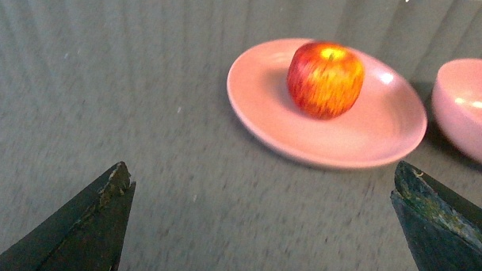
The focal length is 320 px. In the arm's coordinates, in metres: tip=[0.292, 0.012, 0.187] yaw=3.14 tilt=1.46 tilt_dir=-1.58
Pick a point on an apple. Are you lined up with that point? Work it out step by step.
Apple: at (326, 78)
Where the gripper would land, going straight down: below the image
Error right in the image ≈ 0.083 m
Error up in the image ≈ 0.164 m
Image right, in the arm's axes = (cos(yaw), sin(yaw)) = (cos(3.14), sin(3.14)) = (-1.000, 0.002)
Image up, in the arm's axes = (-sin(yaw), cos(yaw)) = (-0.002, -1.000)
Move = error right × image right + error up × image up = 0.083 × (-1.000, 0.002) + 0.164 × (-0.002, -1.000) = (-0.083, -0.164) m
Goal = tip + move = (0.292, 0.012) + (-0.083, -0.164) = (0.209, -0.152) m
Distance to move = √((-0.083)² + (-0.164)²) = 0.184 m
Lined up (within 0.02 m)? 0.184 ≥ 0.02, so no
